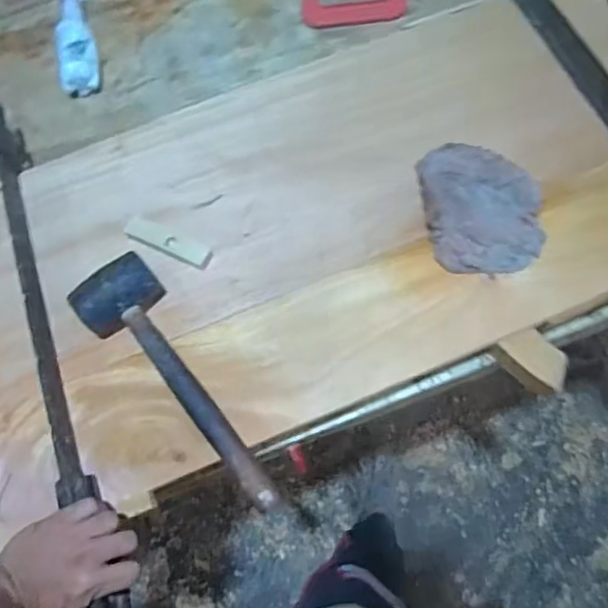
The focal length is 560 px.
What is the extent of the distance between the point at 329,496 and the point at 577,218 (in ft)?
3.111

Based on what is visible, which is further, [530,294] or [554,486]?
[554,486]

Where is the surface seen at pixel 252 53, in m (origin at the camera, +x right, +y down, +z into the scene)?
(-0.080, -0.389, 0.884)

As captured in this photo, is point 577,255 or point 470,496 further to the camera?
point 470,496

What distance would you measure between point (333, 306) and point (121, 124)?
0.458 meters

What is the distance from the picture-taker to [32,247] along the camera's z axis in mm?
728

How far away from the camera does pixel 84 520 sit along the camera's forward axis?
1.811 feet

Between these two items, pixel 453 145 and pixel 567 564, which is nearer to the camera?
pixel 453 145

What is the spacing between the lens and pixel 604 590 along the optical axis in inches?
49.27

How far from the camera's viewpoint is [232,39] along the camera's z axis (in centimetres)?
89.2

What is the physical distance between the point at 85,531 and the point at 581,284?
607 mm

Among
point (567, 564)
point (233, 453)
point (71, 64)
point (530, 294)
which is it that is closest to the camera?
point (233, 453)

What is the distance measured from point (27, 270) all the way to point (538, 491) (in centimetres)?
122.1

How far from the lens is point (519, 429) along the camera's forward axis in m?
1.393

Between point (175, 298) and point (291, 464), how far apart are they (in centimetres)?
84.9

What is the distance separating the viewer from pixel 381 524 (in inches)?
52.10

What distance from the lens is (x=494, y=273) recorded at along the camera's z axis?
66.4cm

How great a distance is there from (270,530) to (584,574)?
0.741m

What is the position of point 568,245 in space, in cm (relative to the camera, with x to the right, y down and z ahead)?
(31.5, -6.8, 65.9)

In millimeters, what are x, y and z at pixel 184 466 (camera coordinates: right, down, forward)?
(-131, 181, 615)

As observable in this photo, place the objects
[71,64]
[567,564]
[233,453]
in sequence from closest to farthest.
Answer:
1. [233,453]
2. [71,64]
3. [567,564]

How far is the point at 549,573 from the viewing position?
4.160ft

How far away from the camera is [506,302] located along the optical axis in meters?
0.657
